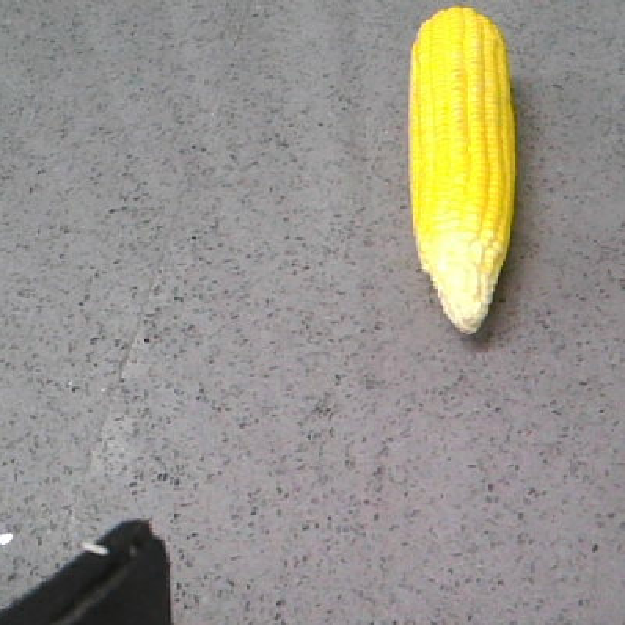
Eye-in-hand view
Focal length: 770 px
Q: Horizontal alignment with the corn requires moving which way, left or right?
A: right
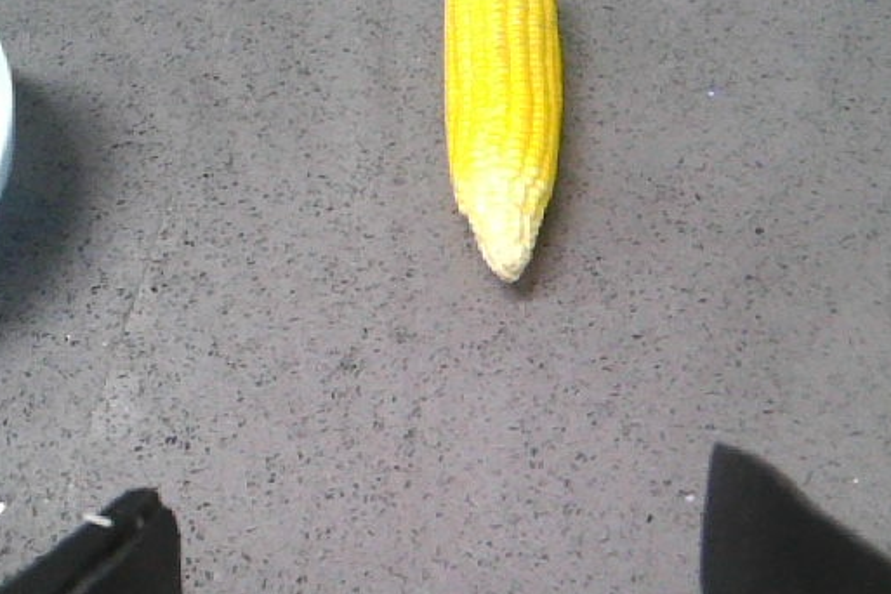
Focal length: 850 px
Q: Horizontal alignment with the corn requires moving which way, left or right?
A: right
